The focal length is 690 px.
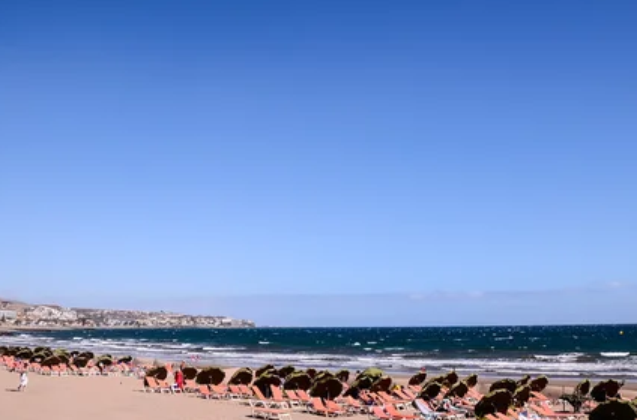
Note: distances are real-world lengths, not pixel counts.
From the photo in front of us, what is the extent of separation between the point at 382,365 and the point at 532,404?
29.1 m

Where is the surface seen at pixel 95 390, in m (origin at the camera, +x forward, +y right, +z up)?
(23.57, -7.59, -6.18)

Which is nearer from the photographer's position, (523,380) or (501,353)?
(523,380)

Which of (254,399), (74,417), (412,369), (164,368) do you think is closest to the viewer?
(74,417)

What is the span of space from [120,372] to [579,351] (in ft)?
163

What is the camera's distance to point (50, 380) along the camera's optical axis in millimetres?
27985

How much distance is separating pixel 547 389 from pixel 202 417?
44.6 feet

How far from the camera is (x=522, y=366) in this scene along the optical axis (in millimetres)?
44027

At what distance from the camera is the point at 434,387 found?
734 inches

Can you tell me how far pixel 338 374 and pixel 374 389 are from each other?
14.9 ft

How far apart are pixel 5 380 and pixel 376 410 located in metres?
17.1

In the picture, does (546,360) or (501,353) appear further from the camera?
(501,353)

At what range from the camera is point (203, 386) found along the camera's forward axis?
22.1 metres

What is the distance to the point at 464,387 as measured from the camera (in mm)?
18888

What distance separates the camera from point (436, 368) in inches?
1686

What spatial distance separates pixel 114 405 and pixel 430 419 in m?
8.84

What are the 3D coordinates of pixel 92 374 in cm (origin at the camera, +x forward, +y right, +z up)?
(3138, -1024, -748)

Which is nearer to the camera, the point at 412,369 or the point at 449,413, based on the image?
the point at 449,413

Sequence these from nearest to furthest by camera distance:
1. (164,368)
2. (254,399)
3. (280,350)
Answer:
(254,399) < (164,368) < (280,350)

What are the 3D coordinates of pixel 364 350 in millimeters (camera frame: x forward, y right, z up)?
(73593, 4931, -15111)

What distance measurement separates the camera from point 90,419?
16044 mm

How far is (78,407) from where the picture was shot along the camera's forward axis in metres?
18.7

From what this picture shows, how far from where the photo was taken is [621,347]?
7441 cm
